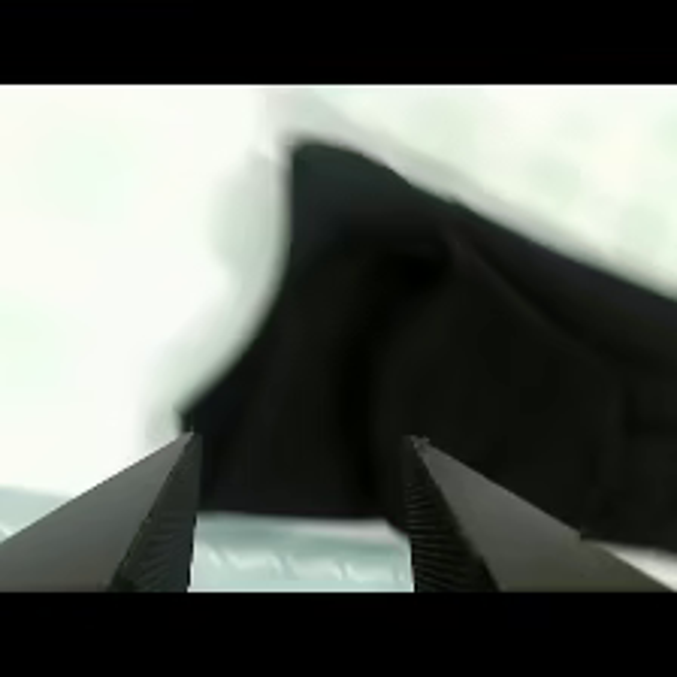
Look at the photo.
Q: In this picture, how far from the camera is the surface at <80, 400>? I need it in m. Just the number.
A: 0.298
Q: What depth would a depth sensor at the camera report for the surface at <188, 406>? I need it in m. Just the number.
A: 0.315
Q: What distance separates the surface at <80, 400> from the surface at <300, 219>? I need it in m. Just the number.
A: 0.120
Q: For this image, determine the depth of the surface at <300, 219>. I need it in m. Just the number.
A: 0.313
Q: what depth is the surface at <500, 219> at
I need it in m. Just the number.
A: 0.359
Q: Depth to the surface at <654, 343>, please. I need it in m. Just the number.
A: 0.425
